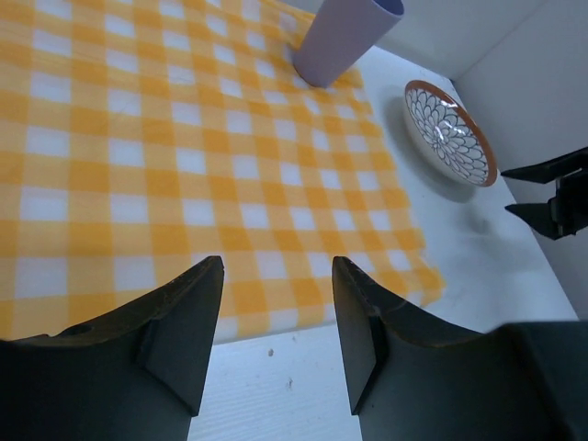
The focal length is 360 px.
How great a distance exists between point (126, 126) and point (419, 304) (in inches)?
12.74

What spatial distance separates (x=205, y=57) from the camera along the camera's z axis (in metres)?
0.373

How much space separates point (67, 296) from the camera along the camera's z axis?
21.3 cm

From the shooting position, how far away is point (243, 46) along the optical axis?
16.38 inches

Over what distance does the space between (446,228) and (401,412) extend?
458mm

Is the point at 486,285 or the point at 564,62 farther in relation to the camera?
the point at 564,62

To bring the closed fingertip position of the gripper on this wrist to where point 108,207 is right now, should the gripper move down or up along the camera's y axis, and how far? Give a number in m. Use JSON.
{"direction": "up", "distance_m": 0.029}

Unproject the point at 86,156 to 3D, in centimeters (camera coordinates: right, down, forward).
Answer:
(-15.4, -5.1, 26.2)

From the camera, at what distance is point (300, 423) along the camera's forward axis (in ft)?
0.862

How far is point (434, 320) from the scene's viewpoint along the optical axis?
83 millimetres

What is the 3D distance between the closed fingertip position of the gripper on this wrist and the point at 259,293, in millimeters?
138

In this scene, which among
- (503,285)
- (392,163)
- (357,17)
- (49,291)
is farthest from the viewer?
(503,285)

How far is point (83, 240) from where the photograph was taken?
0.233 metres

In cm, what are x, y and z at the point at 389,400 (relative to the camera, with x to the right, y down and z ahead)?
(1.9, 3.5, 7.2)

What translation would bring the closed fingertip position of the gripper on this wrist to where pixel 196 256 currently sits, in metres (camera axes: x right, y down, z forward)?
(-0.069, 0.007, 0.118)

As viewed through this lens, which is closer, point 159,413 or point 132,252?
point 159,413

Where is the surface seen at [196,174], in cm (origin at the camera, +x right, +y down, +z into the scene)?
(-8.5, -4.4, 30.4)

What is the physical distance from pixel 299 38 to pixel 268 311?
0.387 m

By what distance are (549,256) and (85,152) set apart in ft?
2.415

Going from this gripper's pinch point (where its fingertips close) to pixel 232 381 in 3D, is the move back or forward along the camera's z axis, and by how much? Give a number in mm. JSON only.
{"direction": "forward", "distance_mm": 102}

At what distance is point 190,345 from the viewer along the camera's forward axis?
0.343 feet

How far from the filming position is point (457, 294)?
43.3 cm

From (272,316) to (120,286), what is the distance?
111 millimetres

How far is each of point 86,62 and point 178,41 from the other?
0.101m

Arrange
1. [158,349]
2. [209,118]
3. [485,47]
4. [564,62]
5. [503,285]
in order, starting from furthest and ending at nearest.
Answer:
[485,47] → [564,62] → [503,285] → [209,118] → [158,349]

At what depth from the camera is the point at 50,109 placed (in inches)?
10.32

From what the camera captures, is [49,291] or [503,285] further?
[503,285]
